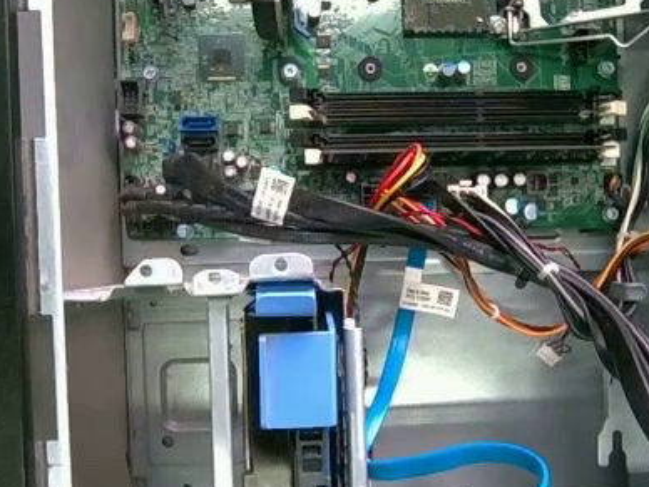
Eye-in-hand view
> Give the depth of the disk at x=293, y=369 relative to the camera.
18.0 centimetres
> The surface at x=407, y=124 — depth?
31.8 centimetres
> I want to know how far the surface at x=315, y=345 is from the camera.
18.1 centimetres
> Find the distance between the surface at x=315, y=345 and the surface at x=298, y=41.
19.0 centimetres
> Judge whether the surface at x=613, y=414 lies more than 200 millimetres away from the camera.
yes
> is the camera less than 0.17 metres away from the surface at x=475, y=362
no
